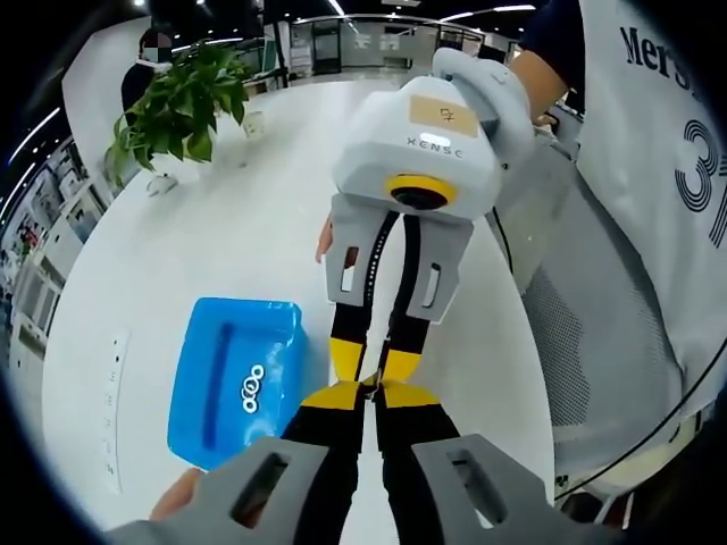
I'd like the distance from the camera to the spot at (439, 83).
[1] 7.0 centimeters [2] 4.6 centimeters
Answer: 1
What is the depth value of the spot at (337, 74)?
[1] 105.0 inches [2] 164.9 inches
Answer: 2
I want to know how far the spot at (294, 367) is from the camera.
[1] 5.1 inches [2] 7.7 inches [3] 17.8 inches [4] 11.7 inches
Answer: 2
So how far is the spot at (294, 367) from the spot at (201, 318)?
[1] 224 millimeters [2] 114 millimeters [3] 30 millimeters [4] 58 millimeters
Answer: 2
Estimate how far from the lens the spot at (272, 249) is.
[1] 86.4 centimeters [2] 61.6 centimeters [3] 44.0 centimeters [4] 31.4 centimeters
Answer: 4
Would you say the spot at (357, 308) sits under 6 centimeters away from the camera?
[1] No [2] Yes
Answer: 1
